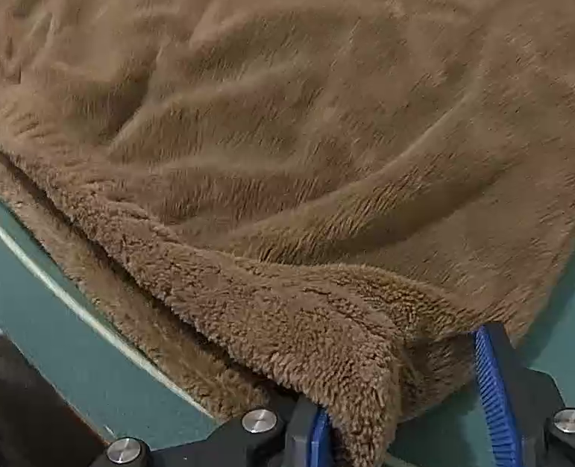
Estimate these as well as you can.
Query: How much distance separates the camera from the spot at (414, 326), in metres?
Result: 0.127 m
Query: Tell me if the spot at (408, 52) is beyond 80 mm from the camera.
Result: yes
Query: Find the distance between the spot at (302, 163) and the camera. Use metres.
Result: 0.168 m
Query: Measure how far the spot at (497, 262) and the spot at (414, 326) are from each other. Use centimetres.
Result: 3.8 cm
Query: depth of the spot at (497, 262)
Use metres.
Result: 0.139 m
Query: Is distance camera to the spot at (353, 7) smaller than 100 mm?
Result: no
